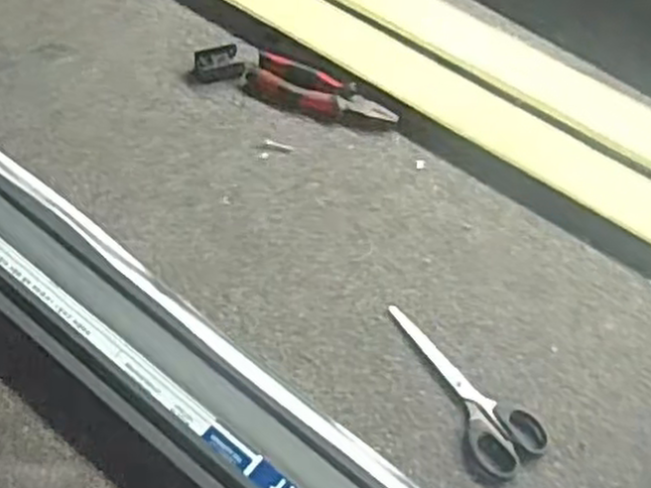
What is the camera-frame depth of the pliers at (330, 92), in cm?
80.0
